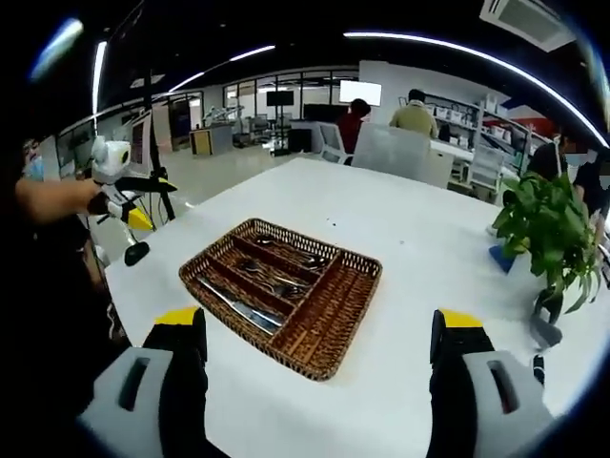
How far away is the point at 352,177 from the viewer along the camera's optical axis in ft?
3.02

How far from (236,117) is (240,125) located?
31.2 cm

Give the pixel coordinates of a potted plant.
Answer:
[545,229]

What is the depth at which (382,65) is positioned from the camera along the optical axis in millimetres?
3776

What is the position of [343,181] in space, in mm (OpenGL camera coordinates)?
(120, 181, -873)

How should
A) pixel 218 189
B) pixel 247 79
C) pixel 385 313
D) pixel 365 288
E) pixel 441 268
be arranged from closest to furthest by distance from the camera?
pixel 385 313 → pixel 365 288 → pixel 441 268 → pixel 218 189 → pixel 247 79

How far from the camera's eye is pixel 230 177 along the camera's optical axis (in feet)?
10.73

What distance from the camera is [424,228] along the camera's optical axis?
1.878 ft

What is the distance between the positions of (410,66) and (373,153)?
467.4 cm

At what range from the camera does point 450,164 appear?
2.18 metres

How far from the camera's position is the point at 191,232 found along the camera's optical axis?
1.749 feet

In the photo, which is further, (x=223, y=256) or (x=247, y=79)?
(x=247, y=79)

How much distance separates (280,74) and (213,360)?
23.708ft

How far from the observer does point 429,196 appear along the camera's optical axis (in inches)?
31.07

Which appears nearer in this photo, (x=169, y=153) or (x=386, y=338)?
(x=386, y=338)

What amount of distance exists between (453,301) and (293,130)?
4.78 m

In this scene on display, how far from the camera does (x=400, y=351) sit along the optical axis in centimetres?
26.4

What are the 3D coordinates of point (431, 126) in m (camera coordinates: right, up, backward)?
(1.257, 1.054, -1.758)
